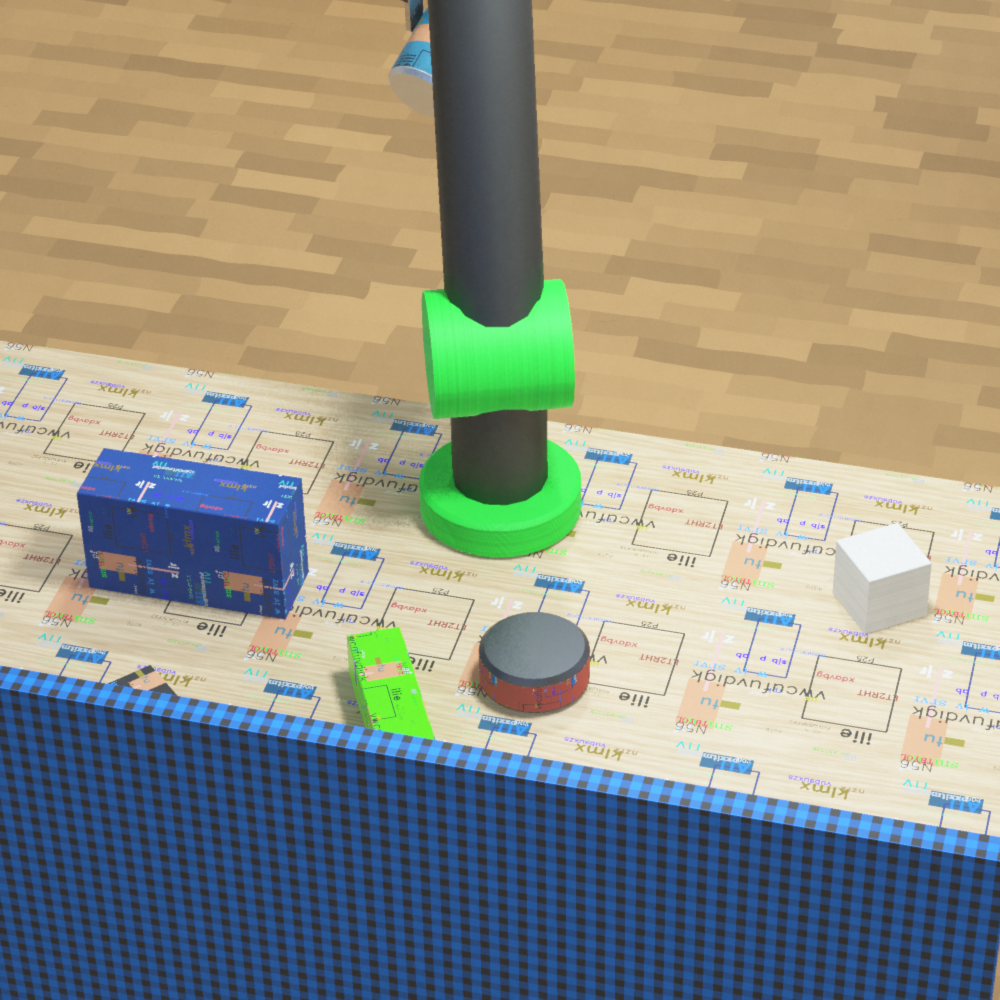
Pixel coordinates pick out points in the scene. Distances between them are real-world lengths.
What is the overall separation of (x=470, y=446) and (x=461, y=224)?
19.5 cm

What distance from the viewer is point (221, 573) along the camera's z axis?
2.299 metres

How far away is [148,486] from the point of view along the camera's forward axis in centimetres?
229.1

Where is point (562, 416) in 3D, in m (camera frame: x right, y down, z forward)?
(0.078, -0.104, 3.650)

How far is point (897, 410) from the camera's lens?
11.969 ft

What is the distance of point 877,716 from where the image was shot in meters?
2.214

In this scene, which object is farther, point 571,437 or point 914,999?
point 571,437

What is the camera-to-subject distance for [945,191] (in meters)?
4.036

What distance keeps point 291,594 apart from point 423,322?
0.240m

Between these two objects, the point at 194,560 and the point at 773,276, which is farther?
the point at 773,276

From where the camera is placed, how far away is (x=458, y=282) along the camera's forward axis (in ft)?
7.426

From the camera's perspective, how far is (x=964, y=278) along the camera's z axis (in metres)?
3.871

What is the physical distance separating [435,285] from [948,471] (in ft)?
2.468

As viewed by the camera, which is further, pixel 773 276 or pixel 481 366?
pixel 773 276

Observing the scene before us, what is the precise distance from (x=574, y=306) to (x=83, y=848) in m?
2.007

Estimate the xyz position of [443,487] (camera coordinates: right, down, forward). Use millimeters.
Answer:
(-46, -10, 2385)

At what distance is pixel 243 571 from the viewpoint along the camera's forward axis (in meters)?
2.292
